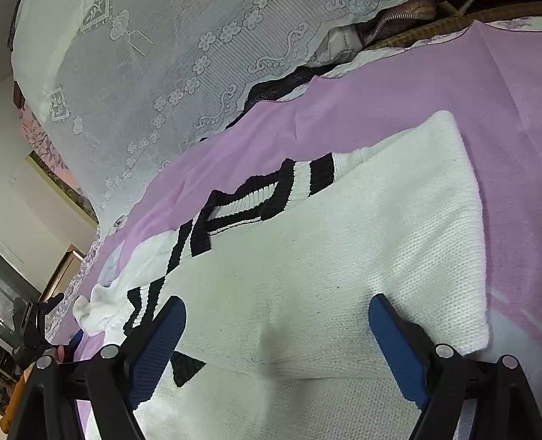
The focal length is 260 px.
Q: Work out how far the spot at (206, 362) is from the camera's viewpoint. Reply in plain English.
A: The z-distance from the camera to the spot at (206, 362) is 0.152 metres.
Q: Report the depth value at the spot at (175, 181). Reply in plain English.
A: The spot at (175, 181) appears at a camera distance of 0.514 metres.
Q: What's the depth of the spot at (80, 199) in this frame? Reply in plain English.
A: The estimated depth of the spot at (80, 199) from the camera is 1.458 metres.
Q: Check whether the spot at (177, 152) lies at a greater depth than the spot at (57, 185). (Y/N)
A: N
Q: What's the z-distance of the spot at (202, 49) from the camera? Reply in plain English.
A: The z-distance from the camera to the spot at (202, 49) is 0.484 metres.
